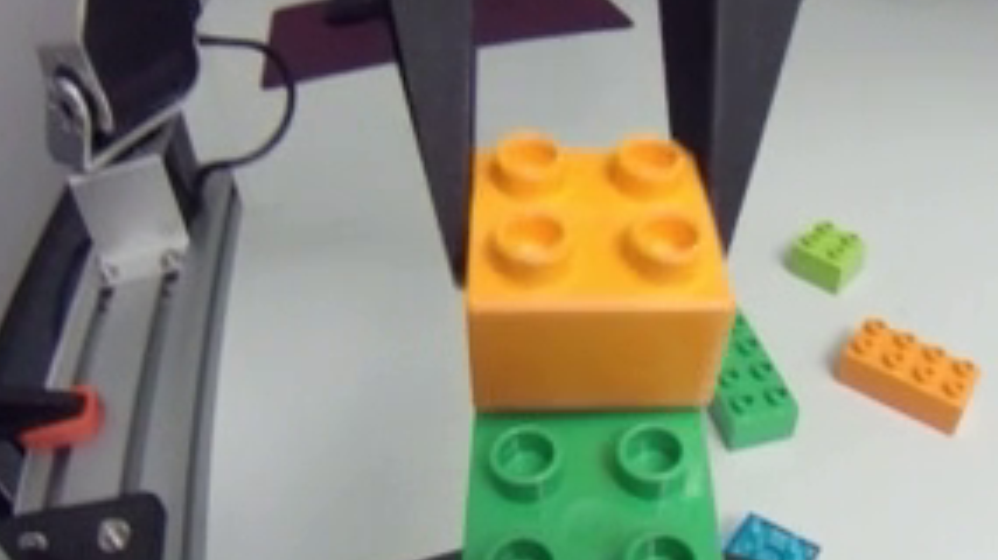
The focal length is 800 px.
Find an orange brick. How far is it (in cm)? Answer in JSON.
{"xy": [593, 253], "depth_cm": 9.6}
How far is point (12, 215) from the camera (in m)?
1.642
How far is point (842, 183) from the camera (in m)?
0.502
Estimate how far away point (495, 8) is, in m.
0.760
